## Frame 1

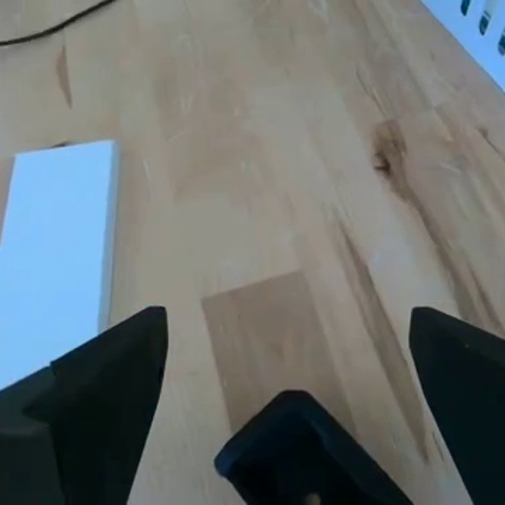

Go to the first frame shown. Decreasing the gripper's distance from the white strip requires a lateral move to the left.
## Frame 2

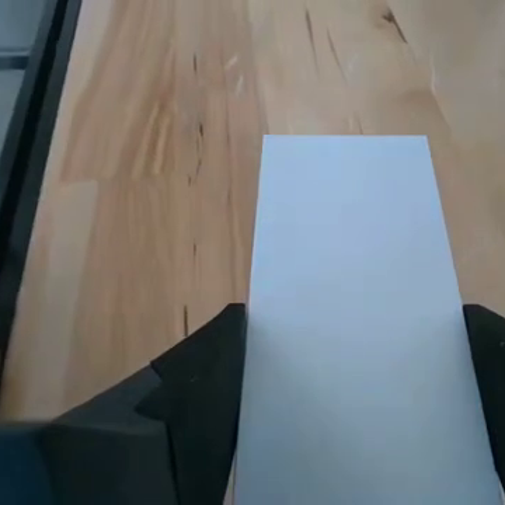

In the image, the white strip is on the right.
